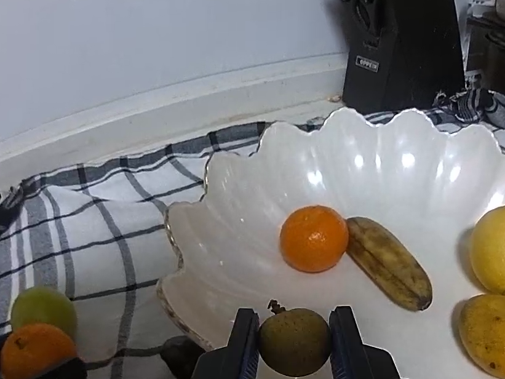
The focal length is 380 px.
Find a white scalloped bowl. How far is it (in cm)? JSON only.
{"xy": [411, 165], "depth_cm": 31.0}
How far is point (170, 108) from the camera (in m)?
0.430
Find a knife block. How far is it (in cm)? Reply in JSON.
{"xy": [400, 29], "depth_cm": 38.4}
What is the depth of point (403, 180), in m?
0.311
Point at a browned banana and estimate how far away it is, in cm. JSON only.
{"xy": [389, 263], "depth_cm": 22.7}
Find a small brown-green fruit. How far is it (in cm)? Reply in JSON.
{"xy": [294, 342], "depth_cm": 11.0}
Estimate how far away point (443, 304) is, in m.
0.230
